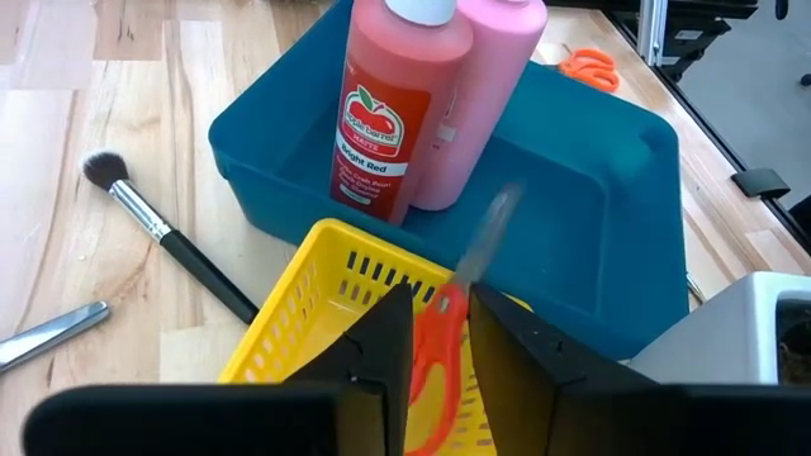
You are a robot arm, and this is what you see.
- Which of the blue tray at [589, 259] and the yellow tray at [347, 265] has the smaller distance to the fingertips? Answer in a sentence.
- From the fingertips, the nearer of the blue tray at [589, 259] and the yellow tray at [347, 265] is the yellow tray.
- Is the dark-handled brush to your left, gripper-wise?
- Yes.
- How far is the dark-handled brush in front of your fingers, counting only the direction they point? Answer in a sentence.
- Along where the gripper points, the separation between its tips and the dark-handled brush is 132 mm.
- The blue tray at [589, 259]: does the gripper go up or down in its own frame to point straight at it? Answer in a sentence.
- In the gripper's own frame, pointing straight at the blue tray at [589, 259] requires the gripper to move down.
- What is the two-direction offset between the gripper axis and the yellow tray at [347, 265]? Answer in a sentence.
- To center the yellow tray at [347, 265] on the tool axis, the gripper moves 41 mm to the left and 33 mm down.
